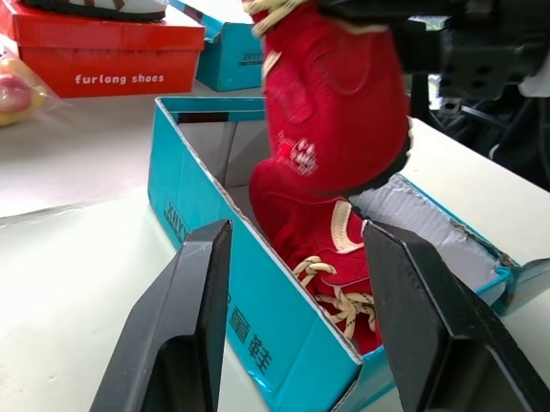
Operator: How do the pale table located at (47, 299) and the red box located at (105, 56) compare, which is closer to the camera?
Robot: The pale table
Operator: Is the spot at (141, 9) less than 64 centimetres out from the lens?
Robot: Yes
Operator: Say how far the red box located at (105, 56) is from the pale table located at (47, 299). Use centimetres.
Robot: 30 centimetres
Operator: Please determine how far apart the spot at (431, 228) and the spot at (353, 191) are. Use centimetres.
Robot: 12 centimetres
Operator: What's the z-distance of the spot at (353, 191) from the camera? Use centimetres.
Robot: 18 centimetres
Operator: At what distance from the camera does the spot at (371, 249) appear? Use centimetres.
Robot: 10 centimetres
Operator: When you look at this photo, can you tell me which of the two, the spot at (474, 295) or the spot at (177, 119), is positioned farther away from the camera that took it?
Robot: The spot at (177, 119)
Operator: Depth estimate for the spot at (19, 208), please. Use centimetres.
Robot: 27 centimetres
